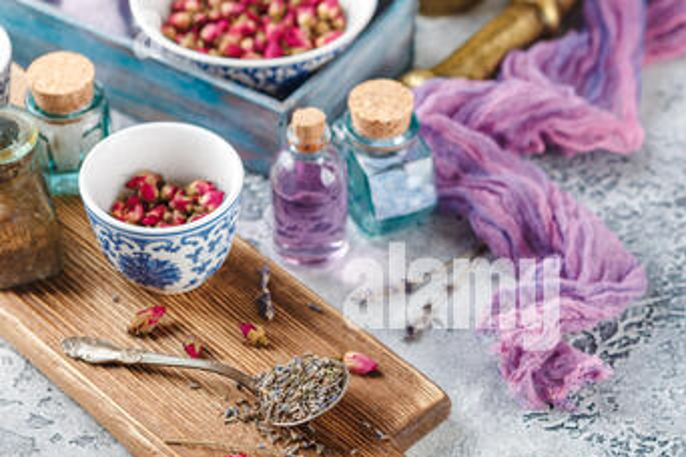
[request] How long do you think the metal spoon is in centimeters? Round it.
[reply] 14 cm
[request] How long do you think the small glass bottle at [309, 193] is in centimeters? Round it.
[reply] 8 cm
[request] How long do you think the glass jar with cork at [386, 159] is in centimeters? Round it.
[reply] 8 cm
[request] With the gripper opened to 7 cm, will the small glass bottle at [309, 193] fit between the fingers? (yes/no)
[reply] Yes
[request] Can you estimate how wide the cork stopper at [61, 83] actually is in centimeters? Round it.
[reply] 3 cm
